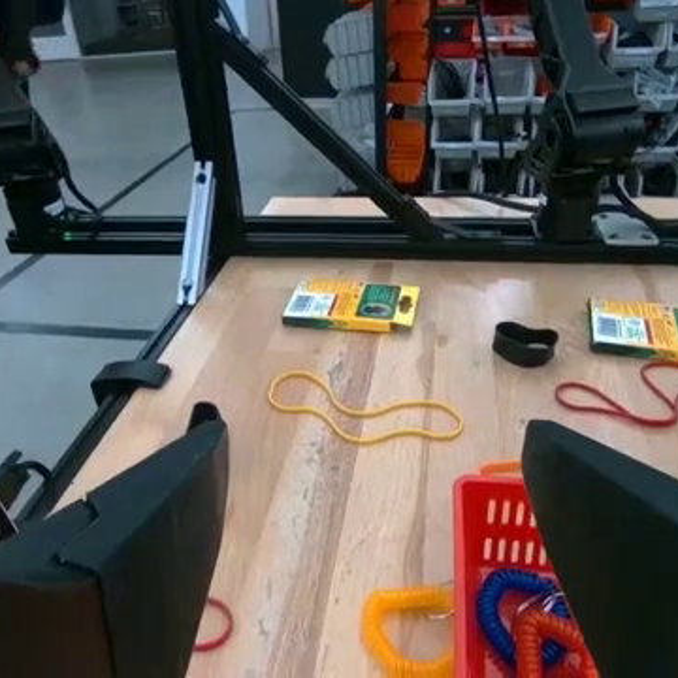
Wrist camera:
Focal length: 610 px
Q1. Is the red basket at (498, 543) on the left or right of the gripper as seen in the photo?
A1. Right.

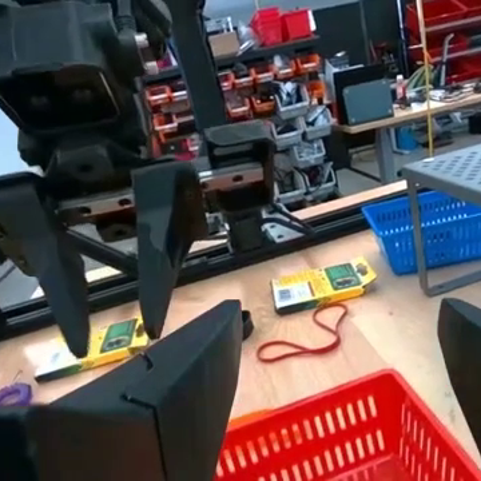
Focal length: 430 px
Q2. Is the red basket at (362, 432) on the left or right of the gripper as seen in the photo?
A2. Right.

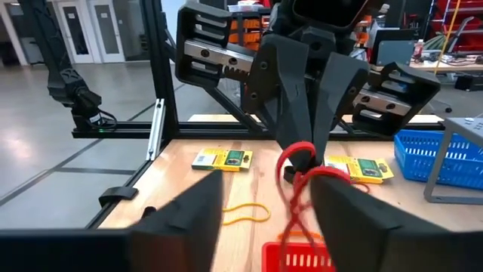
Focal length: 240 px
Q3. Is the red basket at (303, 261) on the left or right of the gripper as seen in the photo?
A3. Right.

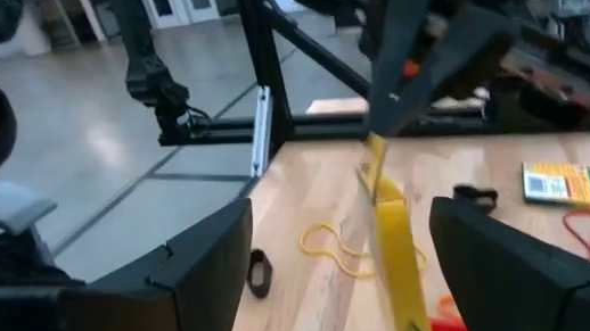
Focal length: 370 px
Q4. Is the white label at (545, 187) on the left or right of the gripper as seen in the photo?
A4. Right.

